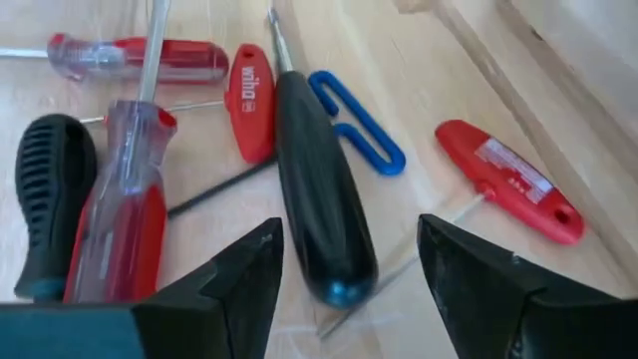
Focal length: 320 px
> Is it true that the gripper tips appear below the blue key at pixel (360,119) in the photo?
Yes.
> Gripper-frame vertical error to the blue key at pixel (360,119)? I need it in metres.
You'd move 0.023 metres up.
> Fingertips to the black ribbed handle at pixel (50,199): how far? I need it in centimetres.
approx 11.9 centimetres
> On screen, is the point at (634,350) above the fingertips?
No.
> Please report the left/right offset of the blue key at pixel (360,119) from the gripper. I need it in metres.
I'd say 0.013 metres right.
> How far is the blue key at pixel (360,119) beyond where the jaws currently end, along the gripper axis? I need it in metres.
Approx. 0.080 metres.
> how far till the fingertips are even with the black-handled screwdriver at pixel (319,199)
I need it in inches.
Around 0.5 inches forward.
